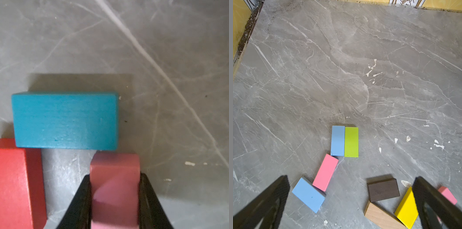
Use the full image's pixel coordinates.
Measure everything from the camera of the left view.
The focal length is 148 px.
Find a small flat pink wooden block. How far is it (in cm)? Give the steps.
Pixel: (114, 191)
Endpoints: (91, 190), (139, 190)
Size in the image = 139 - 91 = 48 px
True size: about 2.6 cm
Distance from the camera = focal length * true size / size in the image = 148 * 2.6 / 48 = 8.0 cm
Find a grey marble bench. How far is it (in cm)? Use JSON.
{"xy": [193, 34], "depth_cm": 8.4}
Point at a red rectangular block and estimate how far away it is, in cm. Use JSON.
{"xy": [12, 182], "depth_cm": 8.9}
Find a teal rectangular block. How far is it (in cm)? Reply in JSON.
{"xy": [65, 120], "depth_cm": 8.1}
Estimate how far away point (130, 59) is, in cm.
8.9
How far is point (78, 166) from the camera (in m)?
0.10
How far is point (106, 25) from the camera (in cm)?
8.7
